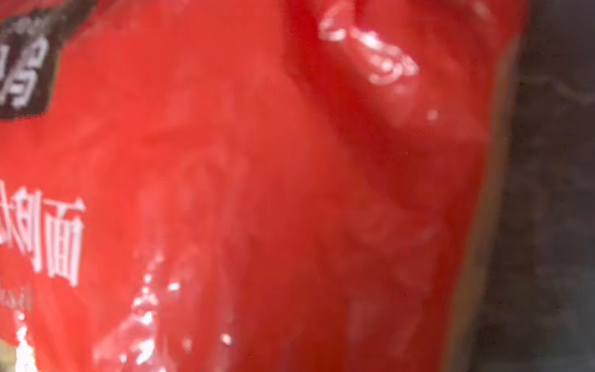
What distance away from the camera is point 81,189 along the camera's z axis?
82 millimetres

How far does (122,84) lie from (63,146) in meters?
0.017

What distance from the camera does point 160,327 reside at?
73 millimetres

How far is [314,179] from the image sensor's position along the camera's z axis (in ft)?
0.210

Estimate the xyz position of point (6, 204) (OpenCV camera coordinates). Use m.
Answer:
(-0.060, 0.004, 0.097)

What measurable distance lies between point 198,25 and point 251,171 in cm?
2.3

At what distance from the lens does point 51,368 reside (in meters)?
0.093

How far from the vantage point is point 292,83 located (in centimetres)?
6.5

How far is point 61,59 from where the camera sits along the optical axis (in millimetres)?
90

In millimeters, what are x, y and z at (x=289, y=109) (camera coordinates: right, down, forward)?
(-1, -9, 65)

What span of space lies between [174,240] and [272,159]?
1.9 cm

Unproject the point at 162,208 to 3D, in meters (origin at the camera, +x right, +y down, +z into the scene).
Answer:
(-0.020, 0.003, 0.072)

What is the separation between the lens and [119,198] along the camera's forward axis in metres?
0.077

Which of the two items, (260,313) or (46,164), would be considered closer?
(260,313)

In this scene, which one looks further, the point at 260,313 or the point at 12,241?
the point at 12,241

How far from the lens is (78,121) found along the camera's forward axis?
84 mm

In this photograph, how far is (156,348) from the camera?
7.4 centimetres

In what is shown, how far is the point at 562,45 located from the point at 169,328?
6.9cm

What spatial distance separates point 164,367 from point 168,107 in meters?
0.036
